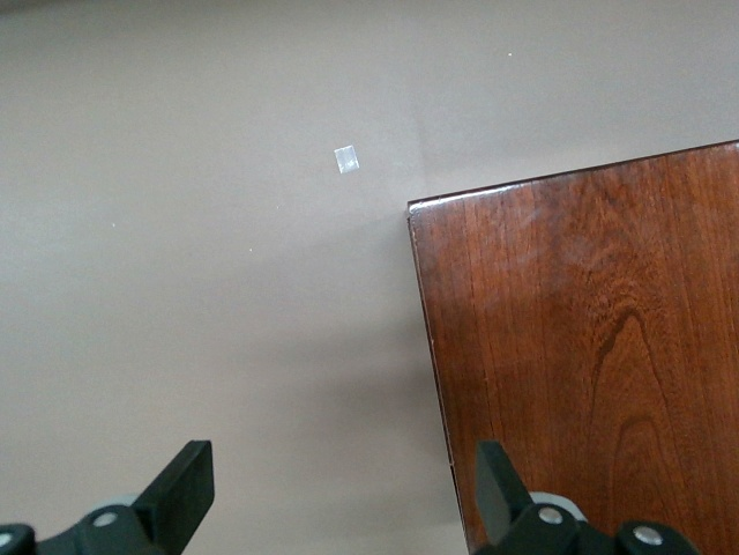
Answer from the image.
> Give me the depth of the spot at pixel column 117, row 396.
It's 0.603 m away.
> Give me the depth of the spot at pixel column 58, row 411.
It's 0.610 m away.
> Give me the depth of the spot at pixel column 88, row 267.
It's 0.584 m away.
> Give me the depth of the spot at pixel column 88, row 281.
It's 0.587 m away.
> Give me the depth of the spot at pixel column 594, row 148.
It's 0.537 m away.
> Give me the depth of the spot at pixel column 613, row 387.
It's 0.357 m away.
